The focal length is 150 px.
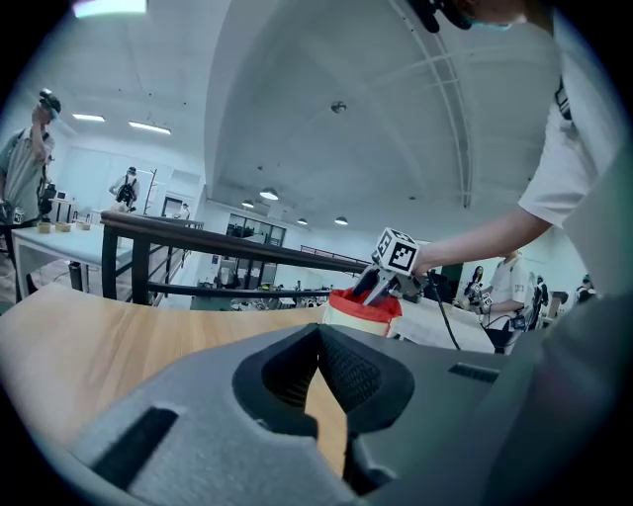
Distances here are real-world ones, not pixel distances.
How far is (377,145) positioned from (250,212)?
586.3cm

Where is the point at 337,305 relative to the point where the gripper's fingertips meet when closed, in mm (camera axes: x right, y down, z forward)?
(40, 73, 223)

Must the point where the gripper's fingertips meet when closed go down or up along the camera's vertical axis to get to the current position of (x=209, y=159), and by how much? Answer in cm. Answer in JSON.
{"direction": "up", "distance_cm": 174.4}

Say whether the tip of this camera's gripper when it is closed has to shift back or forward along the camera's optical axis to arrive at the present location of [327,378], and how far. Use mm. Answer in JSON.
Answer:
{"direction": "back", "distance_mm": 22}

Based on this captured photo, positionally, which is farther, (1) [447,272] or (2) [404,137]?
(1) [447,272]

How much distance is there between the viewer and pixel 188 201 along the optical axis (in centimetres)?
374.8

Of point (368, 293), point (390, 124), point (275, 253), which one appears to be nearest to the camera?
point (368, 293)

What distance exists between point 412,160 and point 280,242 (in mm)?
6216

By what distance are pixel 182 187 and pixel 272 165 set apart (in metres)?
2.889

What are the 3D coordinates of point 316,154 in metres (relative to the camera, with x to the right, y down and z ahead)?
(-0.022, -2.389, 3.304)

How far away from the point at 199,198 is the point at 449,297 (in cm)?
620.8

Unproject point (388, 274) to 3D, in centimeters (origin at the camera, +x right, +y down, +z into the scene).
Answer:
(16.0, 5.1, 31.6)

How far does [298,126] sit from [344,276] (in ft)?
16.565

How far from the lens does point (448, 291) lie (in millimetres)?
1754

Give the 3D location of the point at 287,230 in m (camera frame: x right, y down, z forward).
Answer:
(-1.467, -1.036, 7.296)

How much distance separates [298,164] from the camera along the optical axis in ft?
12.468

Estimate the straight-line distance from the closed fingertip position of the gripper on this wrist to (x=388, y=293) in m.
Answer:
0.262

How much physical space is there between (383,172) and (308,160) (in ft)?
6.493

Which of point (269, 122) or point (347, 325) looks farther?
point (269, 122)

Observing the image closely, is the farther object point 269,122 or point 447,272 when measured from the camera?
point 447,272

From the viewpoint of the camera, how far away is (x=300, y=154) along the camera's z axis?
11.066 ft

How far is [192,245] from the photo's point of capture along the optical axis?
0.460 m

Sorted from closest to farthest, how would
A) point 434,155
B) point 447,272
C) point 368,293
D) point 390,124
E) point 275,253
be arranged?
point 368,293 → point 275,253 → point 390,124 → point 434,155 → point 447,272

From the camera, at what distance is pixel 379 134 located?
2.323 m

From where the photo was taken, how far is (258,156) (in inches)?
140.98

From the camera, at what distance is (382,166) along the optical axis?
321.9cm

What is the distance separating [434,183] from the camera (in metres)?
3.148
